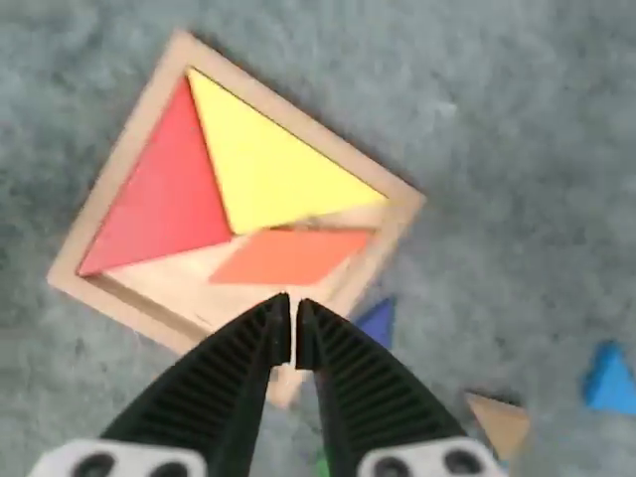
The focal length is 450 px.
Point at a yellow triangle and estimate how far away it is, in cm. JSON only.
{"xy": [276, 181], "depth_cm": 19.4}
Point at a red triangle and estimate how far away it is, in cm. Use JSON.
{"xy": [166, 213], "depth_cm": 19.4}
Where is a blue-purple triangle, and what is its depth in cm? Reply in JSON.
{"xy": [376, 322], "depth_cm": 21.7}
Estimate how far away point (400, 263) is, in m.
0.216
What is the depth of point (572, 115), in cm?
20.4
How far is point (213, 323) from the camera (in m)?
0.213
